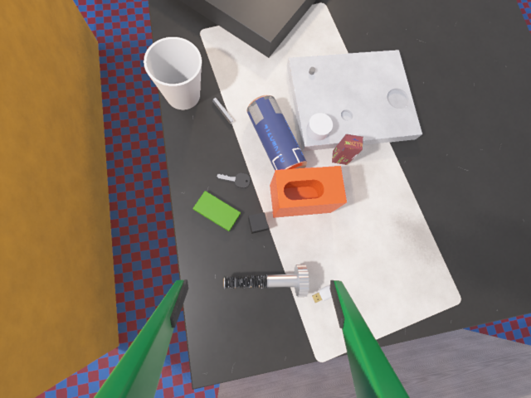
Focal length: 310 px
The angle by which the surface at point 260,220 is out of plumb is 90 deg.
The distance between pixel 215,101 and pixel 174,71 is 8 cm.
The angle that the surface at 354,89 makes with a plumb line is 90 deg.
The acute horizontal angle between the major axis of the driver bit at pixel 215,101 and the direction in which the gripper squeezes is 53 deg.
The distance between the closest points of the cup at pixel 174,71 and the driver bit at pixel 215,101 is 2 cm.
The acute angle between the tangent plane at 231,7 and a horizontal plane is 0 deg.
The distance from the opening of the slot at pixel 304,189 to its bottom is 4 cm.
